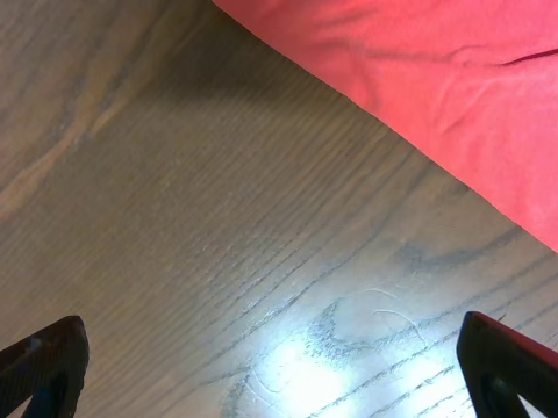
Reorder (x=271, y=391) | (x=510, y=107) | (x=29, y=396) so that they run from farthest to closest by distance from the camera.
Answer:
(x=271, y=391) > (x=510, y=107) > (x=29, y=396)

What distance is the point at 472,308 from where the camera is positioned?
0.753 ft

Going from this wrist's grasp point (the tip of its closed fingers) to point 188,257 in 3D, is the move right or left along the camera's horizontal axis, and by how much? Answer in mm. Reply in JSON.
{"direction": "left", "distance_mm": 55}

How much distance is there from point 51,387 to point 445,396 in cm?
23.1

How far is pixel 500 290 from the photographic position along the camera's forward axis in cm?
22.7

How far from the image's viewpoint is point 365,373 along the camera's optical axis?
0.783ft

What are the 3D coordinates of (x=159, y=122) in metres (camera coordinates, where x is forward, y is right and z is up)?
(0.231, -0.074, 0.054)

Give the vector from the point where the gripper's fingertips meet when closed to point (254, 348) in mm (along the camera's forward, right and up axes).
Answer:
(147, -14, -56)

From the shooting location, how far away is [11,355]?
73 mm

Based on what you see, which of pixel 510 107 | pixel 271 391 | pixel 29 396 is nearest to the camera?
pixel 29 396

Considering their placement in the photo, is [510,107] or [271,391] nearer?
[510,107]

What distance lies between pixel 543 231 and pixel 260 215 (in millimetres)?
165

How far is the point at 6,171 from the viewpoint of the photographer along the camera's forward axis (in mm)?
242

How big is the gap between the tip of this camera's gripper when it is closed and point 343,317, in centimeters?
15.1

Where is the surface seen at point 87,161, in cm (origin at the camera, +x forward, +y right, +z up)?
(23.7, -12.2, 3.0)

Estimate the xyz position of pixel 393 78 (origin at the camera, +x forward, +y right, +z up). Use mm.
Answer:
(216, 65, 75)

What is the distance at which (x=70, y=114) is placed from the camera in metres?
0.23

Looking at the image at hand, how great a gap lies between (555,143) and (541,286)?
84 mm

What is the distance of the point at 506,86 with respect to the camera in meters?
0.21

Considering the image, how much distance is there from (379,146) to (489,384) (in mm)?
160

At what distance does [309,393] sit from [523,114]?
211 millimetres

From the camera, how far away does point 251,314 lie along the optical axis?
0.24m

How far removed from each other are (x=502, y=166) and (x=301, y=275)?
0.437ft

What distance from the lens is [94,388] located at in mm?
253

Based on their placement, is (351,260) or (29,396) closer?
(29,396)

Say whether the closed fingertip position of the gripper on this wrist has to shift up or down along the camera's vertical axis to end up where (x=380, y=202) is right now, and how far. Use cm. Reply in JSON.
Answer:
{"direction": "up", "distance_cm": 3.8}

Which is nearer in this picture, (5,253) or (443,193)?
(443,193)
